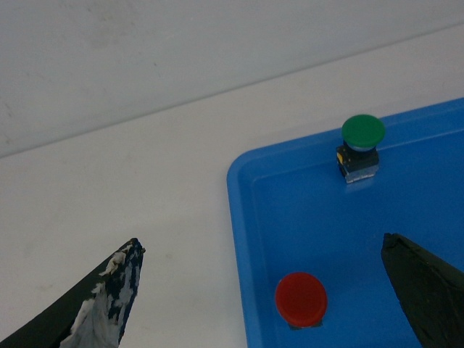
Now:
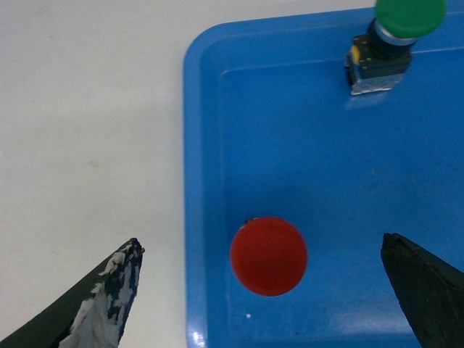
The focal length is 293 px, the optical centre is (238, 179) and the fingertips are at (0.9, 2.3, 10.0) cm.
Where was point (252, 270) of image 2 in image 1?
[289, 306]
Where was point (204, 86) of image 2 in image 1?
[243, 192]
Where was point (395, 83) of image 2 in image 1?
[375, 171]
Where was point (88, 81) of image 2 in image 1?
[161, 198]
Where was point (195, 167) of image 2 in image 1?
[243, 248]
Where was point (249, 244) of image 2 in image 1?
[285, 291]
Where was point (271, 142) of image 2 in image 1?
[296, 224]
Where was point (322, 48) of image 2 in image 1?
[319, 155]
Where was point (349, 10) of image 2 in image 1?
[331, 131]
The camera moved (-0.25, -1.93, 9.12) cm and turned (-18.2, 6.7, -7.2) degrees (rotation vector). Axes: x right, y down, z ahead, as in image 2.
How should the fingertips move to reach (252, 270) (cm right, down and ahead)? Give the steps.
Match in image 1: (289, 306)
Lens distortion: small
With the camera's turn undone = (289, 306) rotated by (18.2, -6.7, 7.2) degrees = (242, 208)
Disparity in y = 208 - 270 = -62 px
Pixels from centre = 208 - 179 = 29 px
Depth = (focal length × move down - pixels from centre × move ahead) / disparity = (293 × (-1.93) - 29 × 9.12) / (-62) = (-565.49 - 264.48) / (-62) = -829.97 / (-62) = 13.4 cm
Right of the camera = (x - centre x) × depth / focal length = (252 - 238) × 13.4 / 293 = 0.6 cm
Down from the camera = (y - centre y) × depth / focal length = (270 - 179) × 13.4 / 293 = 4.2 cm
From the fingertips = (right, down, depth) - fingertips = (0.6, 4.2, 13.4) - (0.9, 2.3, 10.0) = (-0.3, 1.9, 3.4) cm
Between the fingers? no
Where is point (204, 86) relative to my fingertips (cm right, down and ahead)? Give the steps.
Match in image 1: (243, 192)
Lens distortion: small
With the camera's turn undone = (243, 192) rotated by (18.2, -6.7, 7.2) degrees = (212, 95)
Disparity in y = 95 - 86 = 9 px, too small to triangulate
Depth by eye ≈ 22.4 cm
Right of the camera = (x - centre x) × depth / focal length = (204 - 238) × 22.4 / 293 = -2.6 cm
Down from the camera = (y - centre y) × depth / focal length = (86 - 179) × 22.4 / 293 = -7.1 cm
From the fingertips = (right, down, depth) - fingertips = (-2.6, -7.1, 22.4) - (0.9, 2.3, 10.0) = (-3.5, -9.4, 12.4) cm
Between the fingers? no
